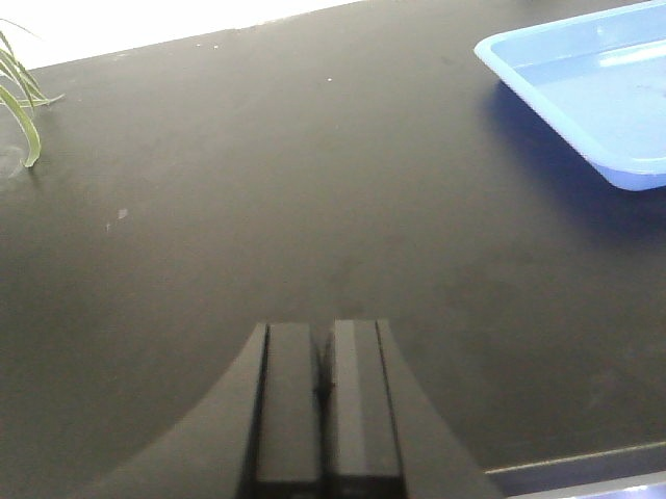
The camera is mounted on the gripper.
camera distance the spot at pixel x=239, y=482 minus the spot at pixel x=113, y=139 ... -47.0 centimeters
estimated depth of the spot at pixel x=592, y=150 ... 31.6 centimeters
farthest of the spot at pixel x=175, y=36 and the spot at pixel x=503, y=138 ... the spot at pixel x=175, y=36
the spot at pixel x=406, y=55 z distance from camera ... 57.2 centimeters
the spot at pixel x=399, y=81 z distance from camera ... 51.8 centimeters
